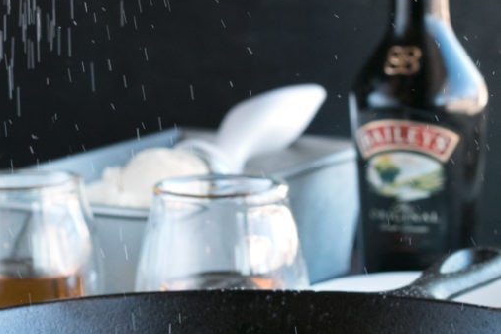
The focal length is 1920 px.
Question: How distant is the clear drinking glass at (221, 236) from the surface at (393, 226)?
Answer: It's about 0.204 m.

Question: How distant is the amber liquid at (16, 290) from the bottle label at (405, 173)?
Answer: It's about 0.261 m.

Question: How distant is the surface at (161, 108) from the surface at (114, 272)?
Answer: It's about 0.514 m.

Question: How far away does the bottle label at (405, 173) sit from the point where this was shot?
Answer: Roughly 1.143 m from the viewpoint.

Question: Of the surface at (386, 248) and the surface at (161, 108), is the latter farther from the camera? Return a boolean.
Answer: True

